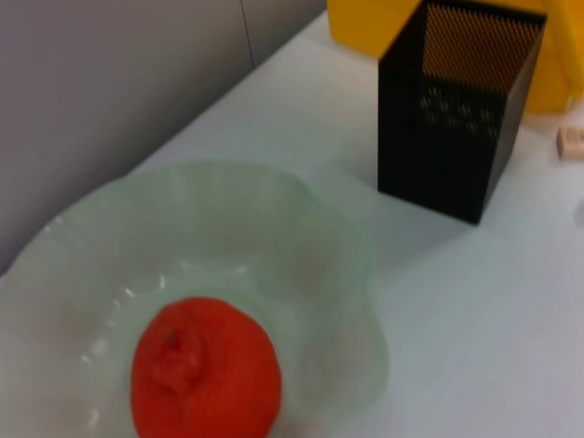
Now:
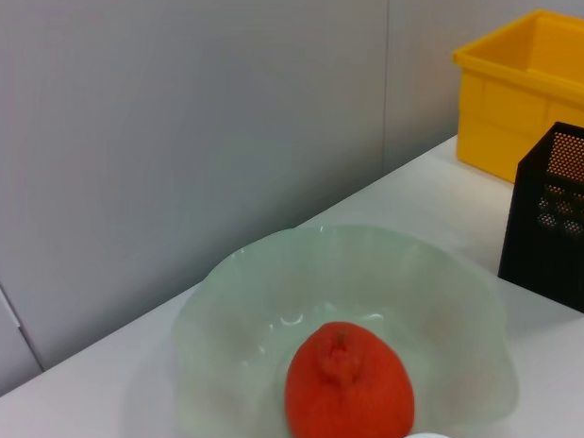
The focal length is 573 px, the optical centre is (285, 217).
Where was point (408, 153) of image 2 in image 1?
[278, 37]
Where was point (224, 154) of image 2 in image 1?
[20, 89]
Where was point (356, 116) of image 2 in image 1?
[198, 5]
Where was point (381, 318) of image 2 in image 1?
[245, 270]
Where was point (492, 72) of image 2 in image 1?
out of view
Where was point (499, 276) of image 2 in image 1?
[379, 190]
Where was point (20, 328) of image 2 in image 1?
out of view
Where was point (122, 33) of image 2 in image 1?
out of view
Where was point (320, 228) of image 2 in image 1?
[156, 173]
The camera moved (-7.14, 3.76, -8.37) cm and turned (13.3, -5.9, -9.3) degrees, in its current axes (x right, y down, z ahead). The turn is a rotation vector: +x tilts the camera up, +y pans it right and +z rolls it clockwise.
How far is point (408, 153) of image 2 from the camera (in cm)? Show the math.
In image 1: (278, 37)
Lens distortion: small
Corrected for the turn = (278, 37) rotated by (-13.3, 5.9, 9.3) degrees = (354, 180)
Parallax in x = 354 - 408 = -54 px
Pixels from centre = 354 - 285 = 69 px
Depth = (focal length * move right - pixels from centre * move ahead) / parallax = (573 * (-7.14) - 69 * (-8.37)) / (-54) = (-4091.22 - (-577.53)) / (-54) = -3513.69 / (-54) = 65.1 cm
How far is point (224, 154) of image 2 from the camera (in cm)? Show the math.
In image 1: (20, 89)
Lens distortion: small
Corrected for the turn = (20, 89) rotated by (-13.3, 5.9, 9.3) degrees = (107, 192)
Parallax in x = 107 - 224 = -117 px
Pixels from centre = 107 - 285 = -178 px
Depth = (focal length * move right - pixels from centre * move ahead) / parallax = (573 * (-7.14) - (-178) * (-8.37)) / (-117) = (-4091.22 - 1489.86) / (-117) = -5581.08 / (-117) = 47.7 cm
